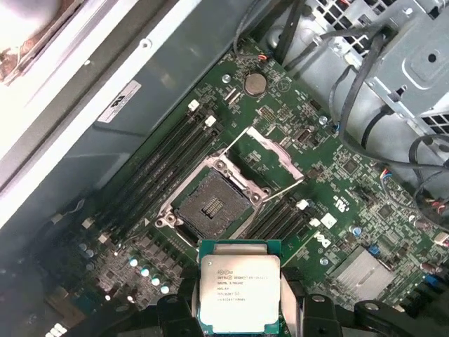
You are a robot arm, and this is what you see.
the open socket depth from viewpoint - 273 millimeters
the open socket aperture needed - 87 millimeters
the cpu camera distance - 143 millimeters
